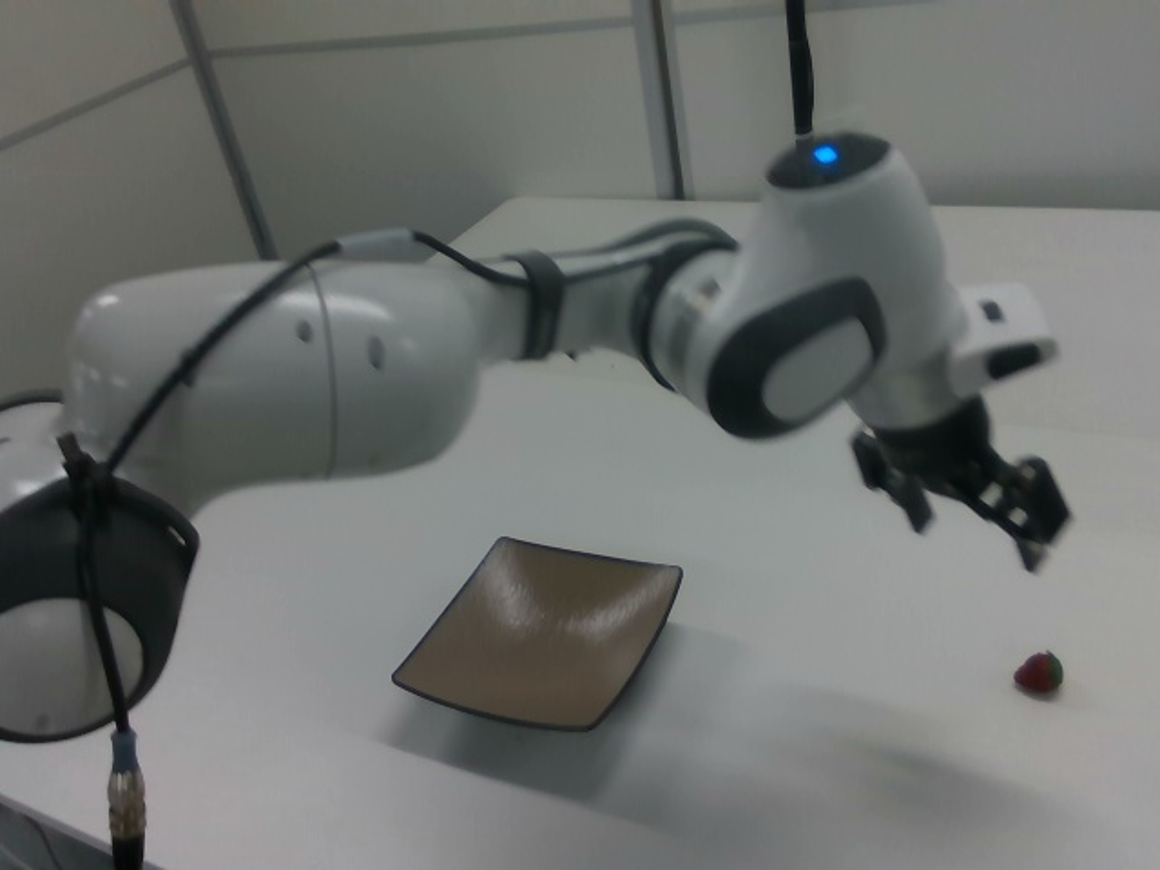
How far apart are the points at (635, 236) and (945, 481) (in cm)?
26.9
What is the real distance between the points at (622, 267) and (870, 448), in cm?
24.7
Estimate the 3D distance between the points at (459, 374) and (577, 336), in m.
0.162
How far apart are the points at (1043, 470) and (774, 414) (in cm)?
21.7
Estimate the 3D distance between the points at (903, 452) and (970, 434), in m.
0.043
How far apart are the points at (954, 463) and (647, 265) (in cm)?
23.9
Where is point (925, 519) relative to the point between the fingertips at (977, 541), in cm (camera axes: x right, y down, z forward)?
-3.0, -1.4, 3.0
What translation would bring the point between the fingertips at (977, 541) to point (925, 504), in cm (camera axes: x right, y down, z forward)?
-3.1, -2.5, 2.5
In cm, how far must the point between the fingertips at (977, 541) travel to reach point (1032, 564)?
5.0
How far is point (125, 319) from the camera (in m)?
0.484
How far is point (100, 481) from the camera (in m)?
0.464
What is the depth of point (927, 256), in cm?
62.4
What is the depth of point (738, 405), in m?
0.615
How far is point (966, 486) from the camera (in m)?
0.746
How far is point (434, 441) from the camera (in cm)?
54.3
